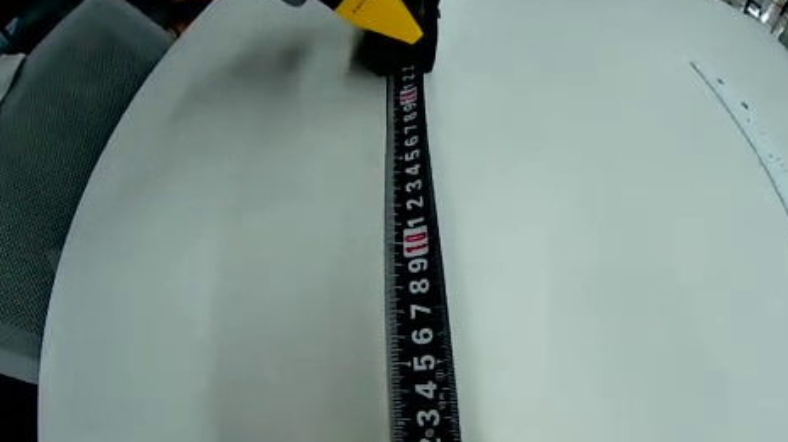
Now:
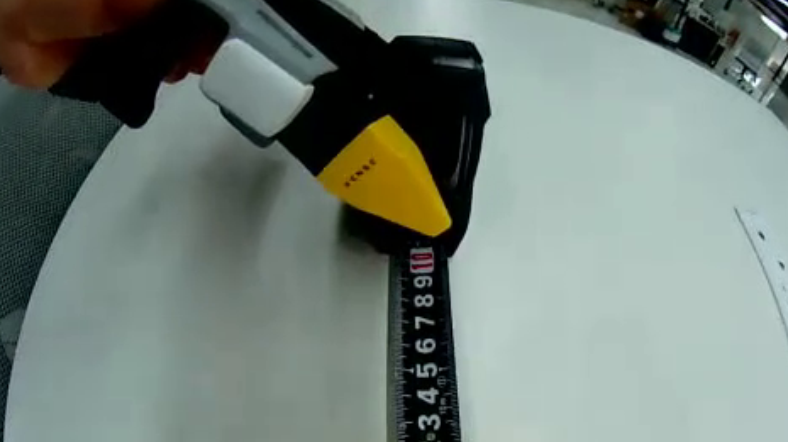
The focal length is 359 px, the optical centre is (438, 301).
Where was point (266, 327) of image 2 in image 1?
[296, 127]
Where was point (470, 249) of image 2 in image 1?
[445, 70]
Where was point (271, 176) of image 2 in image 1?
[295, 55]
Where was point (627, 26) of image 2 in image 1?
out of view
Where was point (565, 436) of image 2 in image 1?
[529, 168]
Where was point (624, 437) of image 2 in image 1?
[585, 177]
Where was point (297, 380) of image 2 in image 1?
[319, 149]
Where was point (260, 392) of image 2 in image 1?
[290, 161]
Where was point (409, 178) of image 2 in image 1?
[388, 3]
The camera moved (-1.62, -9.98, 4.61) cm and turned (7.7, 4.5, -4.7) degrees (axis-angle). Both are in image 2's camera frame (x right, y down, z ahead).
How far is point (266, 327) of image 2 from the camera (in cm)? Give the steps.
Match in image 1: (296, 127)
Lens distortion: too large to triangulate
Depth by eye ≈ 14.8 cm
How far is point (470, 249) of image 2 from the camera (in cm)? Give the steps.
Match in image 1: (445, 70)
Lens distortion: too large to triangulate
Depth by eye ≈ 17.8 cm
